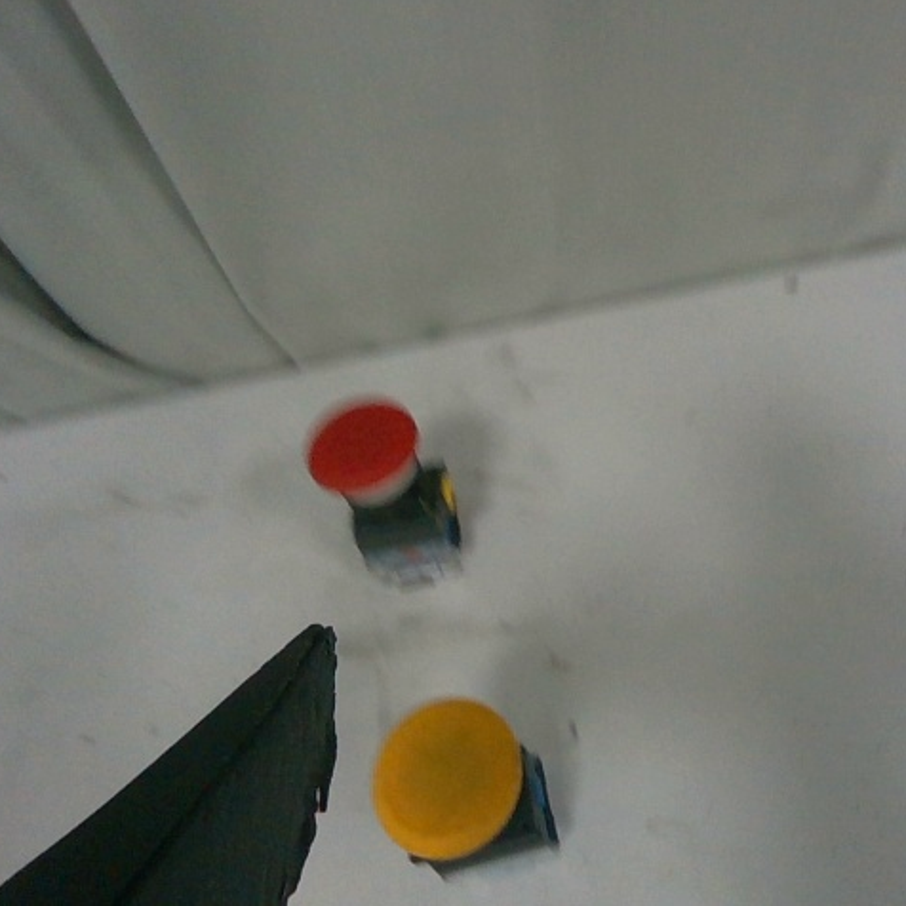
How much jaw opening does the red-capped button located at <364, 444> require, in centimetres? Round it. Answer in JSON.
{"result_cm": 4}

